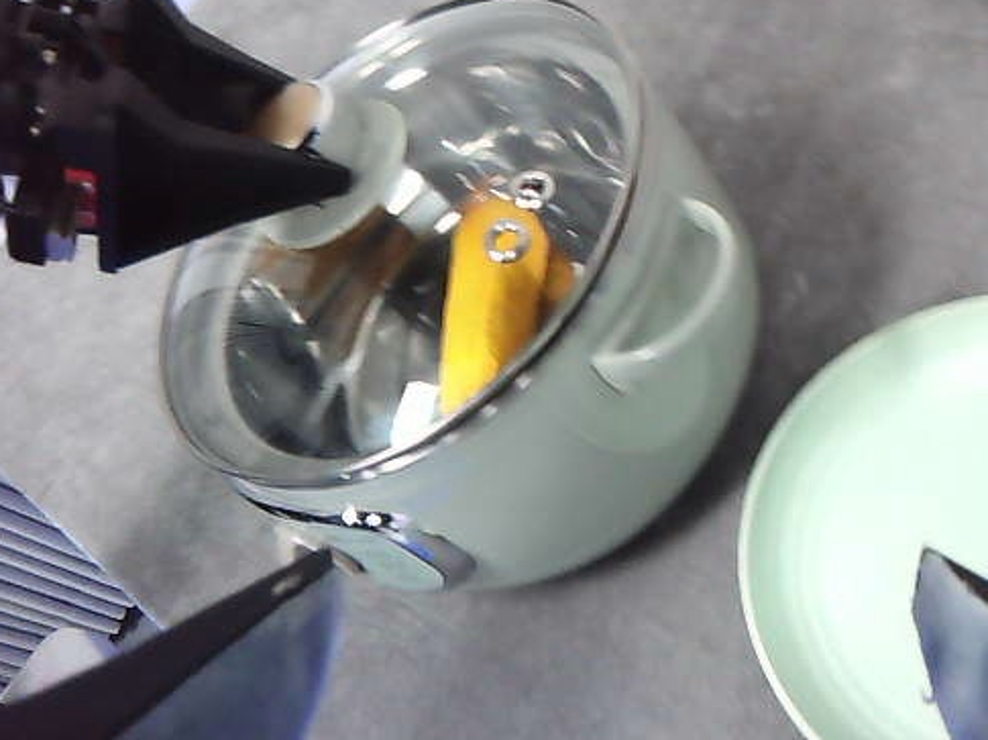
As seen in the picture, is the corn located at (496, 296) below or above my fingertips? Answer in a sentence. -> In the picture, the corn located at (496, 296) is above the fingertips.
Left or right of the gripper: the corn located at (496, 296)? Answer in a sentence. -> To grasp the corn located at (496, 296), the jaws have to slide left.
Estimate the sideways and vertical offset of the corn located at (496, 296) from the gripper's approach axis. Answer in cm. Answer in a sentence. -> Move the gripper 5.9 centimeters to the left and 3.5 centimeters down.
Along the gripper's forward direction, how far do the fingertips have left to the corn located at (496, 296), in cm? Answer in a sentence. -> Projected onto the approach axis, the distance from the fingertips to the corn located at (496, 296) comes to 28.3 centimeters.
